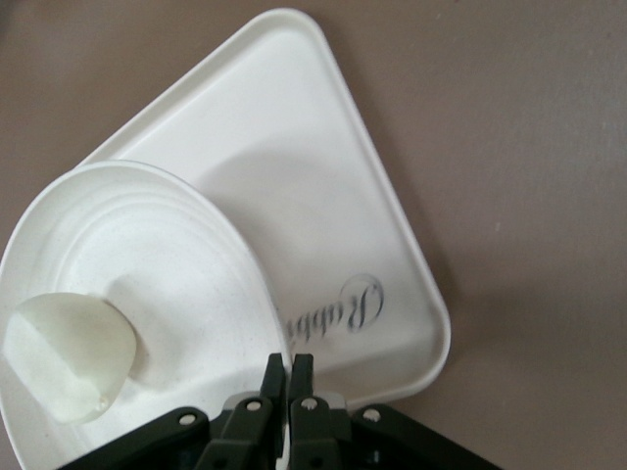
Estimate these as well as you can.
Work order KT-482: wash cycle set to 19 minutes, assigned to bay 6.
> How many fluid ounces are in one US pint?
16 fluid ounces
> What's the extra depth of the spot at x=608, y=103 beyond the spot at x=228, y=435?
0.057 m
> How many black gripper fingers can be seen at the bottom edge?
Two fingers
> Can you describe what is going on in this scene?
A white round dish overlaps a white rectangular tray with dark script lettering, all on a brownish surface. A pale, rounded object sits in the dish, and a black gripper reaches in from the bottom edge.
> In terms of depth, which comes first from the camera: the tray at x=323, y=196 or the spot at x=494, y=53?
the spot at x=494, y=53
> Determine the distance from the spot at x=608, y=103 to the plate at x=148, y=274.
0.230 m
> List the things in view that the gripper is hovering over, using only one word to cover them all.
Tableware
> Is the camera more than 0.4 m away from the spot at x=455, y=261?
no
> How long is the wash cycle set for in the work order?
The wash cycle is set for 19 minutes.
